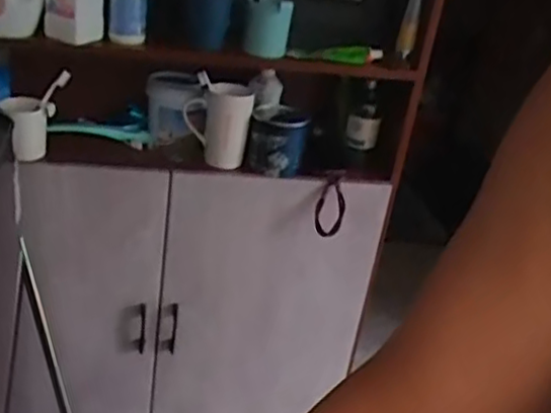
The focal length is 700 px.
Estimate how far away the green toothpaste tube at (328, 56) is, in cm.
127.8
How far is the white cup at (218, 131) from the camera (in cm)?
135.8
